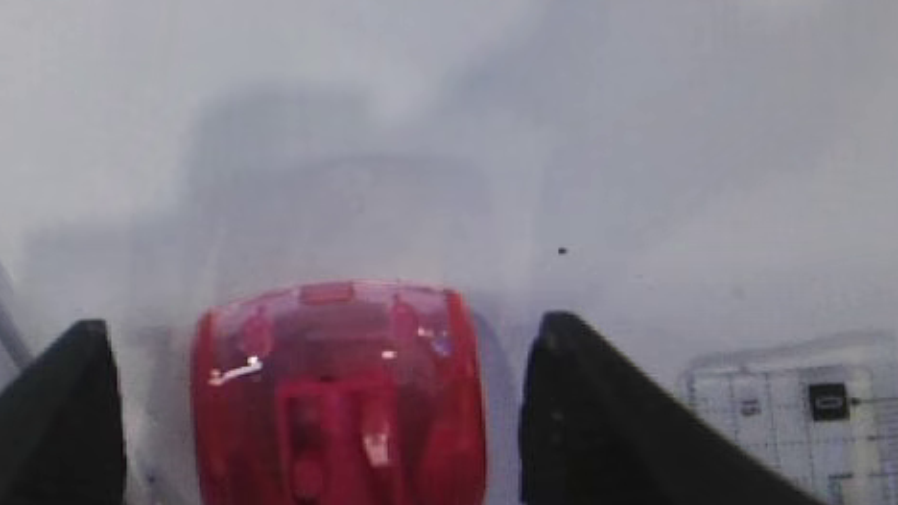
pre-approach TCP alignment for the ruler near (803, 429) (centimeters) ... 6.9 to the right; 1.9 down
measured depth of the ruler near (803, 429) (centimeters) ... 13.4
